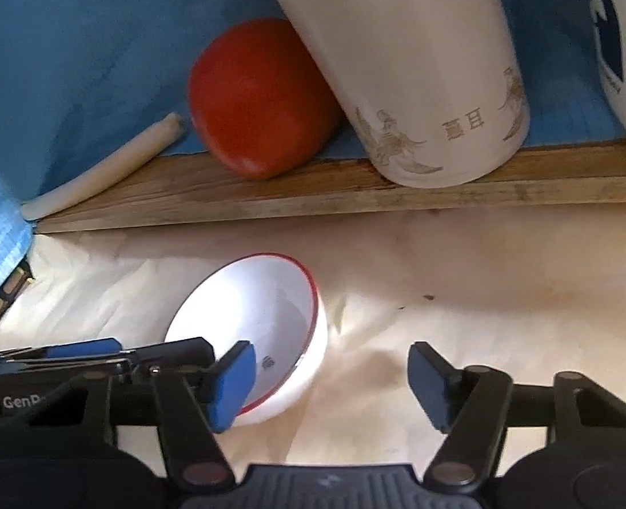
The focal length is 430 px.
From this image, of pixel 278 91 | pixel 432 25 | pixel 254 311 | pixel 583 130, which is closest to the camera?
pixel 432 25

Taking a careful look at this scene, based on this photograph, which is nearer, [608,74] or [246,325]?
[608,74]

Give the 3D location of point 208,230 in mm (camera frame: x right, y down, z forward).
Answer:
(-74, -17, 295)

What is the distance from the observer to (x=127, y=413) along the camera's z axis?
0.082m

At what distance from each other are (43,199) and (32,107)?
0.092 m

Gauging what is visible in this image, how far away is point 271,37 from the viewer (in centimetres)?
15.5

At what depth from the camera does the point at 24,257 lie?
0.393m

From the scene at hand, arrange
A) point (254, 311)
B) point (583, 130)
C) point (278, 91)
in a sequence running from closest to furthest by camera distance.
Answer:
point (583, 130), point (278, 91), point (254, 311)

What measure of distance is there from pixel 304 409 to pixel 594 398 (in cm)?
13.3

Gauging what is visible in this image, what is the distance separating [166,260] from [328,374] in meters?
0.182

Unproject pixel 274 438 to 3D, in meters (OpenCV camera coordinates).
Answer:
(-0.018, 0.083, 0.179)

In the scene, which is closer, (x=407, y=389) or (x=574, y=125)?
(x=574, y=125)

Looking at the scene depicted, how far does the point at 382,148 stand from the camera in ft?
0.454

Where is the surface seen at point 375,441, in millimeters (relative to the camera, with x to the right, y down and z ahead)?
(24, 76, 158)

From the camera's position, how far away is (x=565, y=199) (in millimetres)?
123

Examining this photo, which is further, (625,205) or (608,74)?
(625,205)

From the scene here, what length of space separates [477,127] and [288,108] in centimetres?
7.6

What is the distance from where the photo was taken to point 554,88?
12.6 centimetres

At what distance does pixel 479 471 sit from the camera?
0.181 feet

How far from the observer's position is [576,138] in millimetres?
122

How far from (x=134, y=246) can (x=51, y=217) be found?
10.3cm

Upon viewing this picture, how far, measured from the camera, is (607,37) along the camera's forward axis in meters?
0.087

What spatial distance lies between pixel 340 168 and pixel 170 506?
14.8 cm
